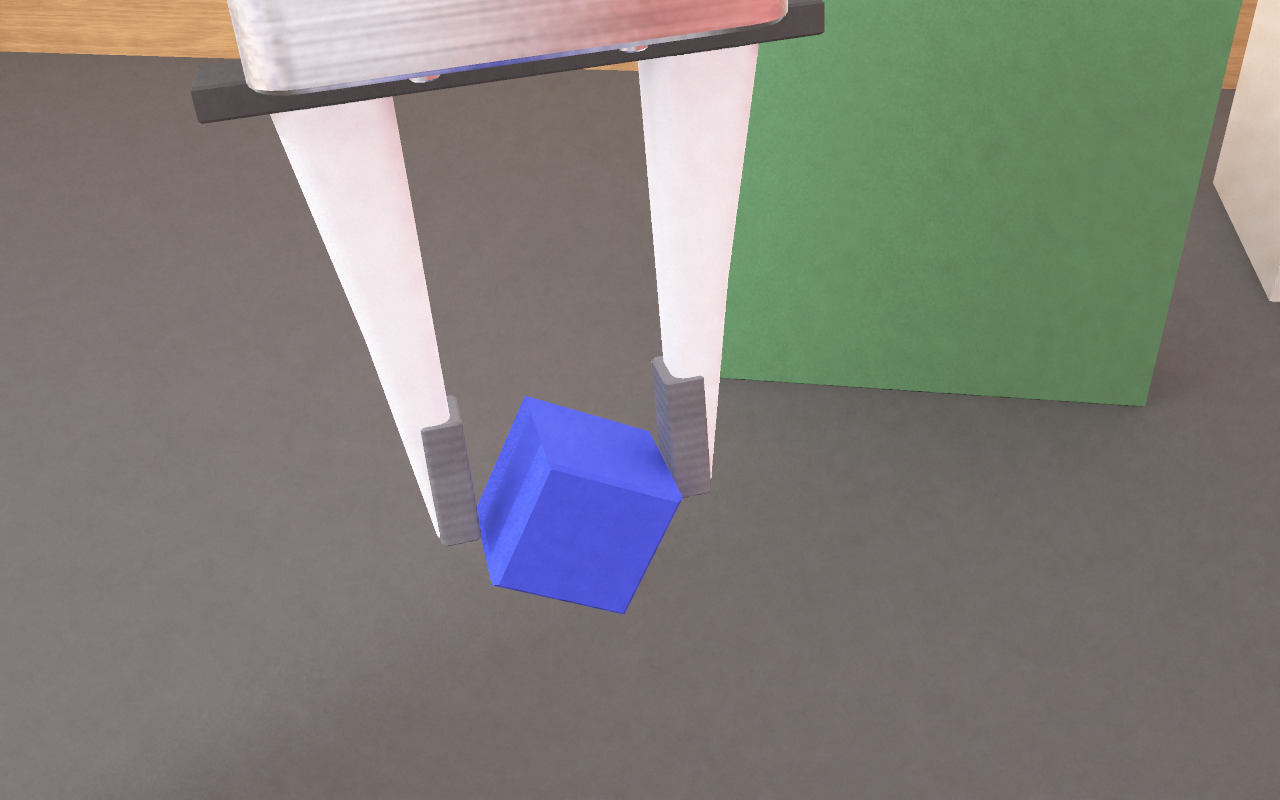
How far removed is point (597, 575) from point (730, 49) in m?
0.106

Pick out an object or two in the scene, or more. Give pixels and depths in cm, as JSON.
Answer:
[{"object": "cube", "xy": [575, 507], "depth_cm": 24.7}]

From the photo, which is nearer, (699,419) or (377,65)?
(377,65)

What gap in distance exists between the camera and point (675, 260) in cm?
23.8

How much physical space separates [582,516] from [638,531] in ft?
0.041

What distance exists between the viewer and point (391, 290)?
0.743ft

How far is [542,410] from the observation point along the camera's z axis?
26.3cm

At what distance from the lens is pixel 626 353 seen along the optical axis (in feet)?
6.629

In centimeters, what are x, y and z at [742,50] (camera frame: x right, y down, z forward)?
(1.8, -6.1, 22.0)

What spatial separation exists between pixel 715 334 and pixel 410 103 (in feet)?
9.296

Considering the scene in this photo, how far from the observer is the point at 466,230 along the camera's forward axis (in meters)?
2.395

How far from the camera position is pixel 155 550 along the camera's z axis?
165.6cm

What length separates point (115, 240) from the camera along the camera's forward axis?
2.403 meters

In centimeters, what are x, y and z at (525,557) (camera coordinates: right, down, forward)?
(-2.3, 3.1, 25.0)

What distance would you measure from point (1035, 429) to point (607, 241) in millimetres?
884

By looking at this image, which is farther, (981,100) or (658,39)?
(981,100)

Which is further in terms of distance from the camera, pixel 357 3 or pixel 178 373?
pixel 178 373

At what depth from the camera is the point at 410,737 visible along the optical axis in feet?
4.545
